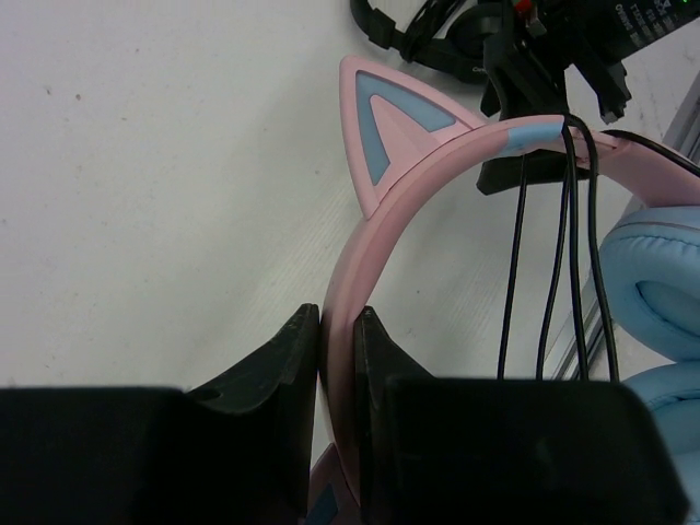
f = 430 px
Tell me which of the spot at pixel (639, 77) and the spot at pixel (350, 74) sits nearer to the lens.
Looks like the spot at pixel (350, 74).
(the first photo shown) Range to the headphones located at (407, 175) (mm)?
The camera is 135 mm from the headphones located at (407, 175).
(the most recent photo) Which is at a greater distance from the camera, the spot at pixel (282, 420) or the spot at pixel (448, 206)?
It would be the spot at pixel (448, 206).
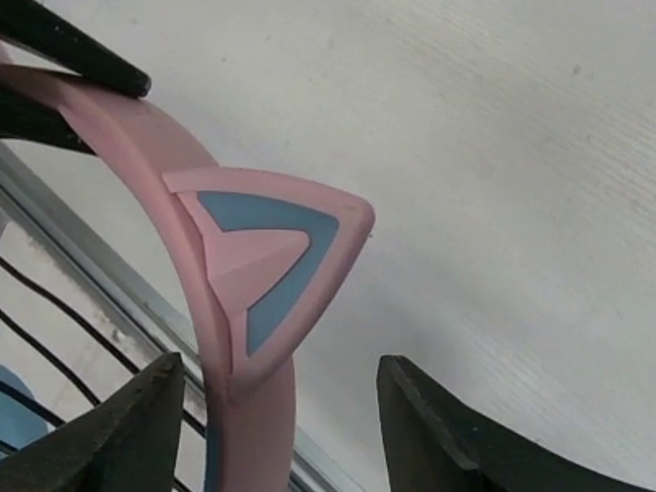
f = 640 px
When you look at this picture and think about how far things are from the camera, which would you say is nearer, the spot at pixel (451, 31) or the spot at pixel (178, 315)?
The spot at pixel (451, 31) is in front.
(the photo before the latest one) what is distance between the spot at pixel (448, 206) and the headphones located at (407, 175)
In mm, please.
roughly 278 mm
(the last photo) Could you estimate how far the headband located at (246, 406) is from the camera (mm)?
The camera is 142 mm from the headband located at (246, 406).
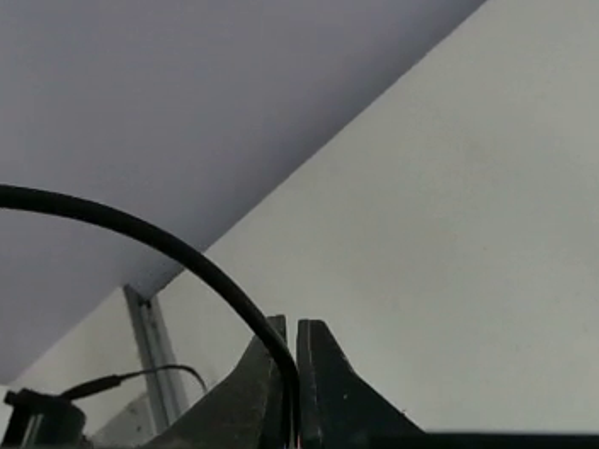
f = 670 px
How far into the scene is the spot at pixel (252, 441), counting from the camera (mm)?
That's 80 mm.
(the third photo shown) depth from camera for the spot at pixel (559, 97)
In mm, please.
It's roughly 629 mm from the lens.
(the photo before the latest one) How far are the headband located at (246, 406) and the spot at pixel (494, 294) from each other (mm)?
About 249 mm.
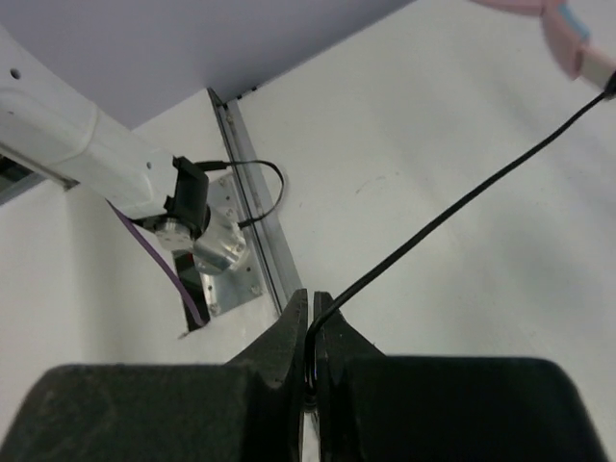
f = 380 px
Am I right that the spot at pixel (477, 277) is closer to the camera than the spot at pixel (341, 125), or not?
yes
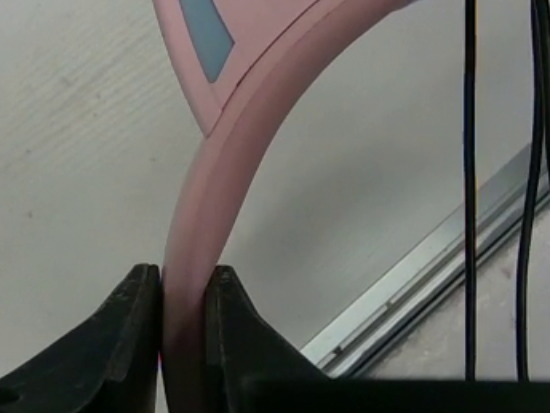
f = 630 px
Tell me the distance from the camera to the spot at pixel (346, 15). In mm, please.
Depth: 136 mm.
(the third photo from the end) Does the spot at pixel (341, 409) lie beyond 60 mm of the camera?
yes
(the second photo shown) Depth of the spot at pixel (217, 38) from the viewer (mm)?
The depth is 434 mm.
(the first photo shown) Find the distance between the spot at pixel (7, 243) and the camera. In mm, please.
That's 356 mm.
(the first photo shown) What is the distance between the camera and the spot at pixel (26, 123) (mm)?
380 mm or so.
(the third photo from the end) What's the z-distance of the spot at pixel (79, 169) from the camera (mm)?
Close to 773 mm.
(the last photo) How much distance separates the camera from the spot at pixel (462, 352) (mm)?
401 mm.
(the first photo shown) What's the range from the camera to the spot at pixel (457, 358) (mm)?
Maybe 373 mm.
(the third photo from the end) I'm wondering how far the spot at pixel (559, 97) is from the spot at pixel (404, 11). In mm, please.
249 mm
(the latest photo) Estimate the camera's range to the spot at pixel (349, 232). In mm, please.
I'd estimate 389 mm.
